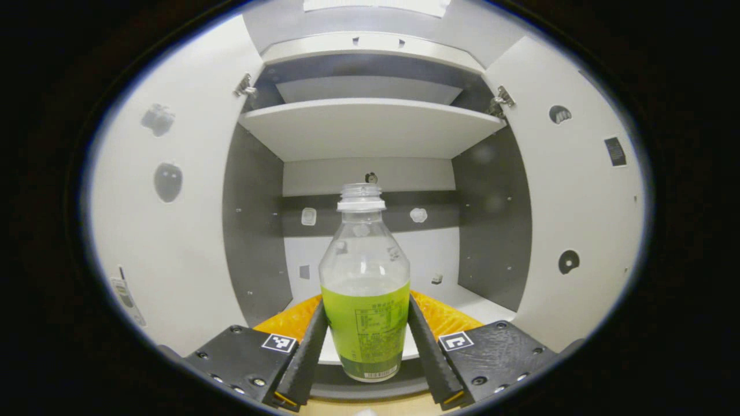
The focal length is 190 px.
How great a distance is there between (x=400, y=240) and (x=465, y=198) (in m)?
0.21

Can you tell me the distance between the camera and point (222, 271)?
0.15 metres

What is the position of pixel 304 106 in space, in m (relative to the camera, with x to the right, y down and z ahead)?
(-0.093, -0.171, 0.216)

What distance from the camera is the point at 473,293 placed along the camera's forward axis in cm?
37.8

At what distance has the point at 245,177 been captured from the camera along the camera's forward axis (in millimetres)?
246

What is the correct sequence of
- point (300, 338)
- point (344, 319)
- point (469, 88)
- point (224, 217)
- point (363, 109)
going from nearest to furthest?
point (300, 338) → point (344, 319) → point (224, 217) → point (363, 109) → point (469, 88)

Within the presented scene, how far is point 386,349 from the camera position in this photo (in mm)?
96

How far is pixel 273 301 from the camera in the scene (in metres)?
0.29

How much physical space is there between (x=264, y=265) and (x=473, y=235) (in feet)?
1.53

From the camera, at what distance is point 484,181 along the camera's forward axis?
0.35 metres

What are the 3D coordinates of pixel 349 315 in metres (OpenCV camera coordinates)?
(-0.012, 0.070, 0.093)

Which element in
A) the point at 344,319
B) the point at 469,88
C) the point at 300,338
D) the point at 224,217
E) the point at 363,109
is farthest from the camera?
the point at 469,88

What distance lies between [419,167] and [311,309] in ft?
1.46

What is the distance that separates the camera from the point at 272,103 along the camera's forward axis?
11.35 inches

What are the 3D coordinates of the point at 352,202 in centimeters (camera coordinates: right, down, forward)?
(-1.0, -0.6, 11.0)

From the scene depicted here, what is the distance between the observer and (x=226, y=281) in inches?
6.14

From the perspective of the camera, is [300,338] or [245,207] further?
[245,207]

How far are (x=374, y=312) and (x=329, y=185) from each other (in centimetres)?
37.9

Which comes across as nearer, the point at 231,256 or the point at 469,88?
the point at 231,256

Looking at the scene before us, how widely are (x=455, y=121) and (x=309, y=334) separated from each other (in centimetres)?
37.4

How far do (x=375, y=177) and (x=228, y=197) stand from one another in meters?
0.33

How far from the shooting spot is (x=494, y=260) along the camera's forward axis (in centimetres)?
31.7
